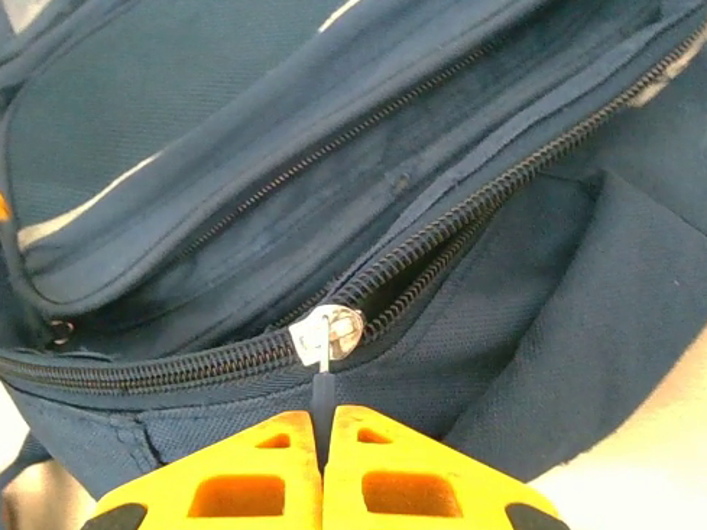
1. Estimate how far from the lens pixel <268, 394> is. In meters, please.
0.124 meters
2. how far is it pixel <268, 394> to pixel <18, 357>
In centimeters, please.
6.7 centimeters
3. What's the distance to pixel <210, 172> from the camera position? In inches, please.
6.8 inches
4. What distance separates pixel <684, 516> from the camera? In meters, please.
0.176 meters
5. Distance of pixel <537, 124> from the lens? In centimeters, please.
13.8 centimeters
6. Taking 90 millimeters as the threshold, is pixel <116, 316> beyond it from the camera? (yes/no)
yes
